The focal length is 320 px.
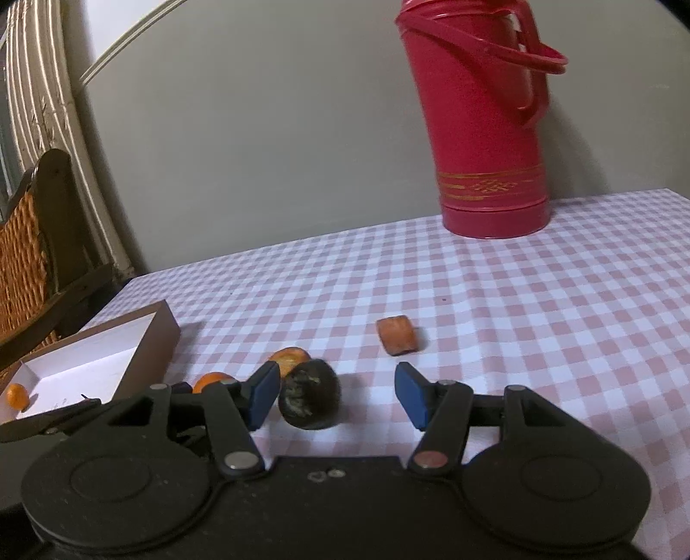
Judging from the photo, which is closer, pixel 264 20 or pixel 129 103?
pixel 264 20

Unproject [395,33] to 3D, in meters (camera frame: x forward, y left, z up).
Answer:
(0.347, -0.085, 0.372)

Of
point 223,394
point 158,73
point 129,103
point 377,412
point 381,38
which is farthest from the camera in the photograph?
point 129,103

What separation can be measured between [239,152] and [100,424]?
52.3cm

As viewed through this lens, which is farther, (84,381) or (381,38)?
(381,38)

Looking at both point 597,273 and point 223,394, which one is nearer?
point 223,394

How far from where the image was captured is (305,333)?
0.275 m

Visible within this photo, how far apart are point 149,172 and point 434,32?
22.85 inches

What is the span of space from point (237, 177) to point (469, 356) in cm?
47.8

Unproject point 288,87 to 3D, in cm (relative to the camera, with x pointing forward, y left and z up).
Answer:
(42.3, 7.4, 31.7)

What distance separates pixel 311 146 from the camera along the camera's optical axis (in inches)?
18.29

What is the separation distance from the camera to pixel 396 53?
14.29 inches

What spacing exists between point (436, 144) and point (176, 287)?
441 mm

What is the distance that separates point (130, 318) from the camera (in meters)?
0.317

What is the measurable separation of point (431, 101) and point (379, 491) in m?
0.367

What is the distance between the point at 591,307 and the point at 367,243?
0.933 ft

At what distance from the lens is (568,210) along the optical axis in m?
0.342

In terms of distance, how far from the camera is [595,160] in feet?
1.152

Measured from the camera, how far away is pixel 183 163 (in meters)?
0.525

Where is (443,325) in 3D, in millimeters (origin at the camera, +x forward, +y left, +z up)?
(233, -81, -25)

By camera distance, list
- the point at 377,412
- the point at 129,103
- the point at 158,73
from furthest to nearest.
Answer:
1. the point at 129,103
2. the point at 158,73
3. the point at 377,412

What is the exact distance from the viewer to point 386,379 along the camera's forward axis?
0.202 m

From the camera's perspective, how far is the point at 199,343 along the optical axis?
0.308 metres
